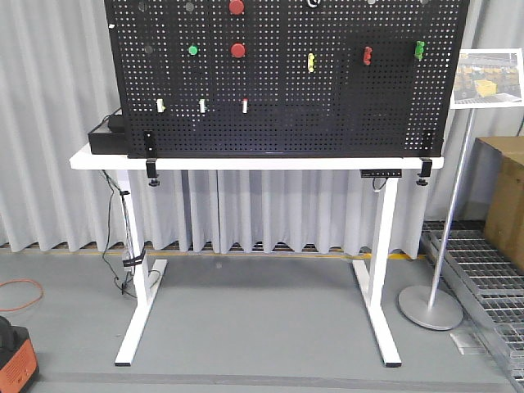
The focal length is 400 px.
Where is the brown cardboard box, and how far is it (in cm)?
(499, 178), 184.6 cm
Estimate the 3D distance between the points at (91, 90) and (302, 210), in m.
1.212
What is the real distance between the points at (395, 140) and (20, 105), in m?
1.743
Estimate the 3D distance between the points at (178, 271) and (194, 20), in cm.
140.0
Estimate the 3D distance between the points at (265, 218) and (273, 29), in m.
1.180
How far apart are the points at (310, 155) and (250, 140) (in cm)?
19.8
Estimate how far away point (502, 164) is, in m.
1.839
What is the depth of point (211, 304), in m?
1.897
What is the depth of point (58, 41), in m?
1.853
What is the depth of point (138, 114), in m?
1.223
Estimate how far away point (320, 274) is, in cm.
212.9
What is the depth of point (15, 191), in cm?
212.7
